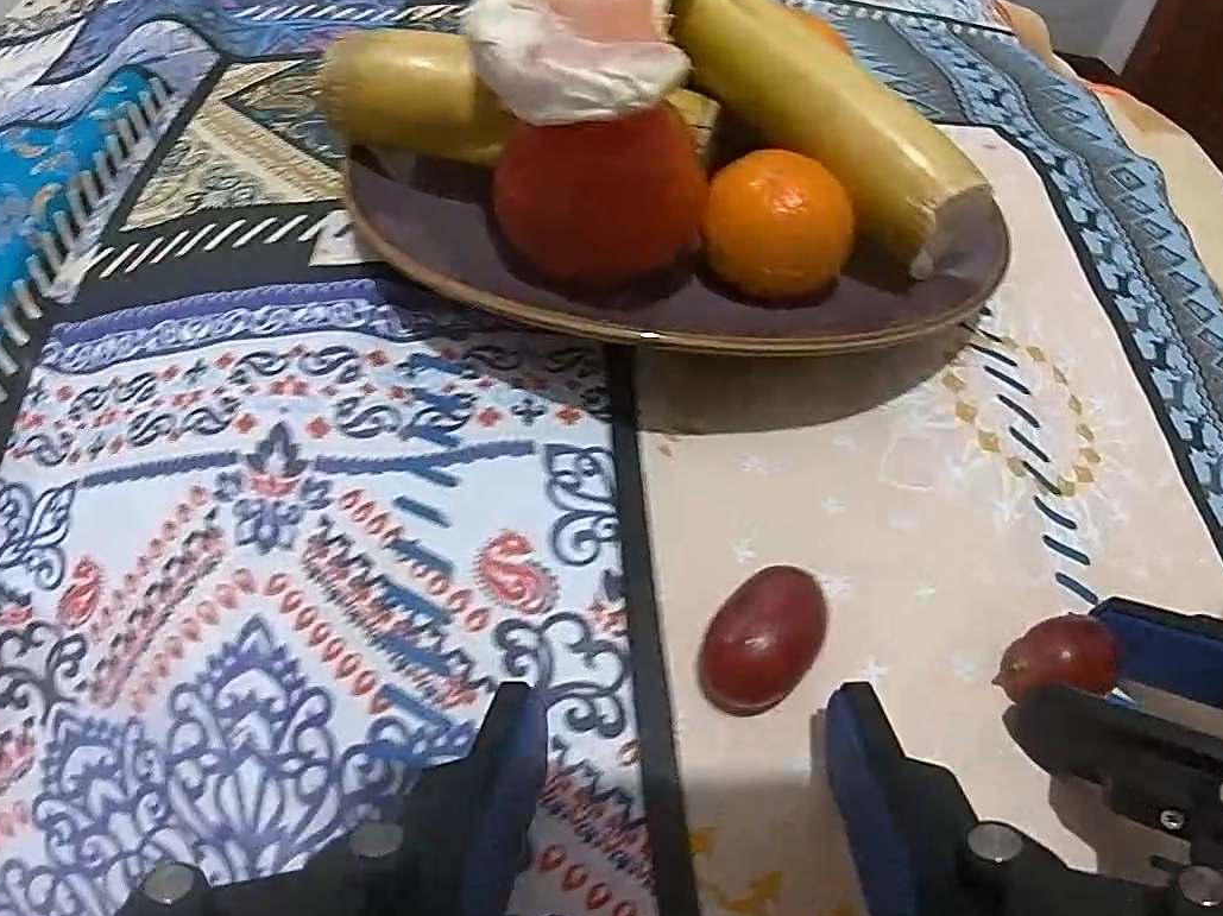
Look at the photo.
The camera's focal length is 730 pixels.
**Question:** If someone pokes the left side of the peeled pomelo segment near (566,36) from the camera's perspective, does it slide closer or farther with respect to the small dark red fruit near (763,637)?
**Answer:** closer

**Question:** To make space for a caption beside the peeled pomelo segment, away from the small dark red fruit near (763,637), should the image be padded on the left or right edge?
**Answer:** left

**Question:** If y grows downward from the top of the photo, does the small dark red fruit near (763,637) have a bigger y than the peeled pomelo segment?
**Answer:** yes

